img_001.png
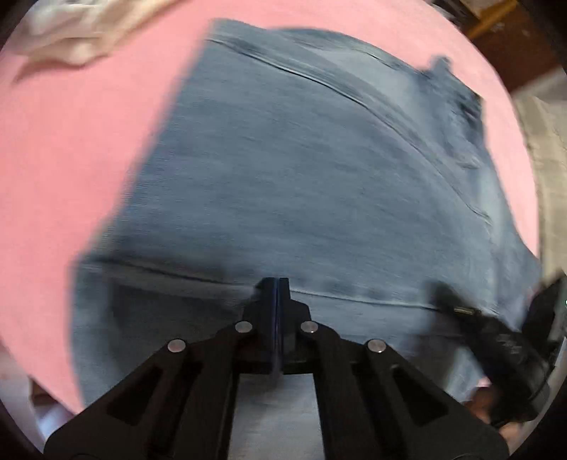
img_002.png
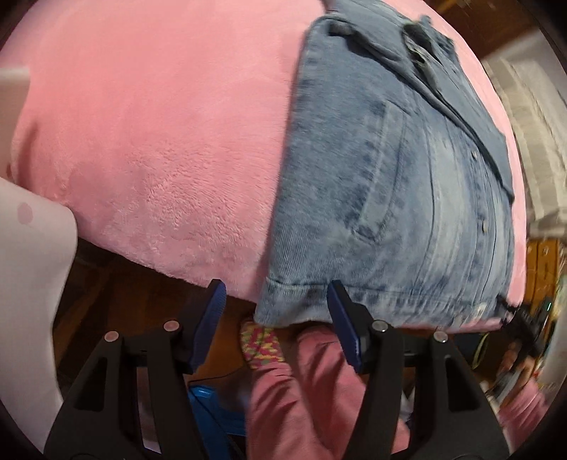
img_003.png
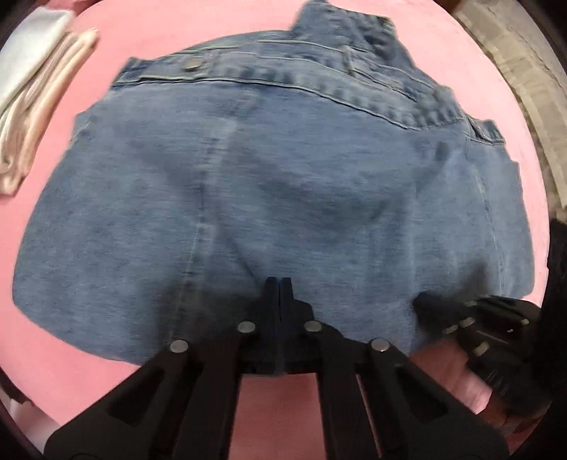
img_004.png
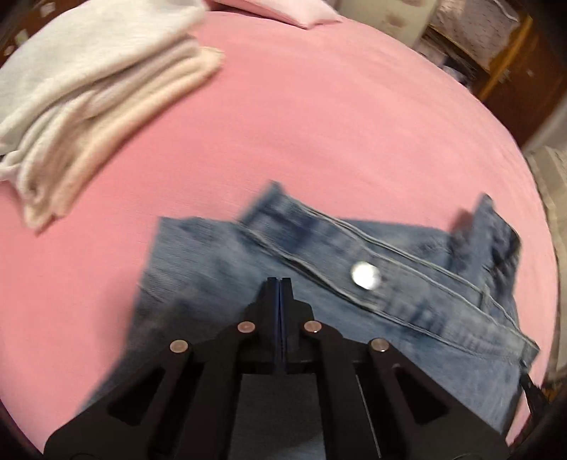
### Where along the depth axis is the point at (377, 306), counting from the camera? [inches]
Around 5.1 inches.

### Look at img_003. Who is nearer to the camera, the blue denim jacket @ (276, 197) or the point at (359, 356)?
The point at (359, 356).

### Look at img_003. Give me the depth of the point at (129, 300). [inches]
Around 4.5 inches.

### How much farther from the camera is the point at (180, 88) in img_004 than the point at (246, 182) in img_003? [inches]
3.0 inches.

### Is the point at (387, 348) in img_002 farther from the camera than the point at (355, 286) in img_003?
No.

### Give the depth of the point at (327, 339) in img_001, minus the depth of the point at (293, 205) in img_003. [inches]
-3.0 inches.

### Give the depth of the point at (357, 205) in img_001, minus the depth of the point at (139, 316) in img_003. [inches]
1.7 inches.

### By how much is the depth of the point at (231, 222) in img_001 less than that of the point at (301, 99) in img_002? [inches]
0.8 inches.

